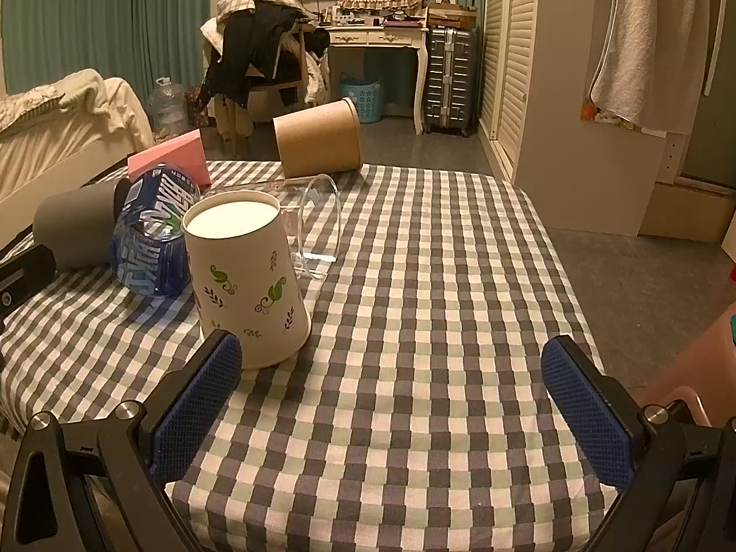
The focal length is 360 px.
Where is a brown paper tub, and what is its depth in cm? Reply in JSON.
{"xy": [319, 139], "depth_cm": 36.5}
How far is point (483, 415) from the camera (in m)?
0.163
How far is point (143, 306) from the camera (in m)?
0.212
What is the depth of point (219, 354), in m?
0.089
